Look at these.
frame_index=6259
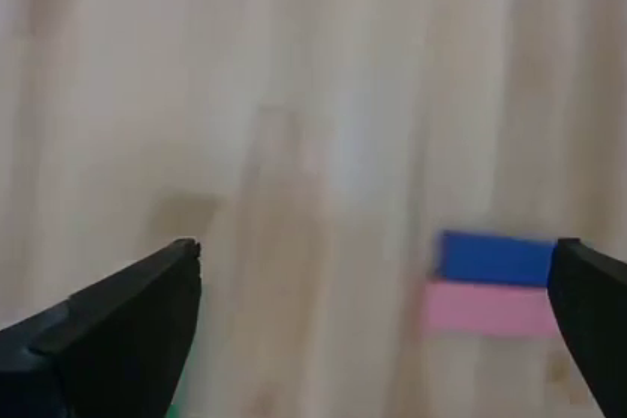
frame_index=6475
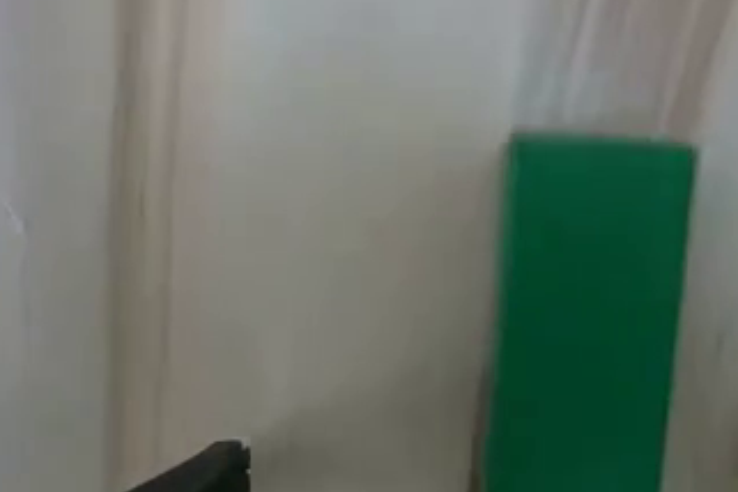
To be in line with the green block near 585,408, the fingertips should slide 1 centimeter to the right.
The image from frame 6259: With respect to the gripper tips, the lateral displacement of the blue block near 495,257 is 7 centimeters to the right.
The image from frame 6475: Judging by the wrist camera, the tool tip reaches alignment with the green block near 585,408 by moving up.
